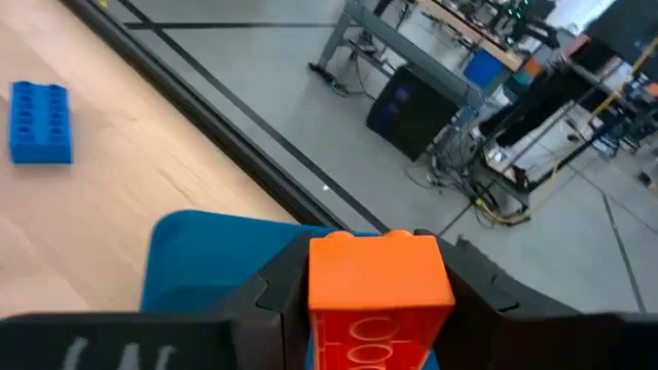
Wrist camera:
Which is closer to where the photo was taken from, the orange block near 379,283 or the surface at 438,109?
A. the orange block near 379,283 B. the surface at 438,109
A. the orange block near 379,283

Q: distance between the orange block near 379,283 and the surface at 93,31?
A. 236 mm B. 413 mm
B. 413 mm

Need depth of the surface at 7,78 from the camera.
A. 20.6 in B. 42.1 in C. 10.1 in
C. 10.1 in

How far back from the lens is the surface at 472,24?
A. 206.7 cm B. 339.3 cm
A. 206.7 cm

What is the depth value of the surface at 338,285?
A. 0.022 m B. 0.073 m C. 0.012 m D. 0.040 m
B. 0.073 m

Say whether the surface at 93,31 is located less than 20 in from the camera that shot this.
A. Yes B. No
A. Yes

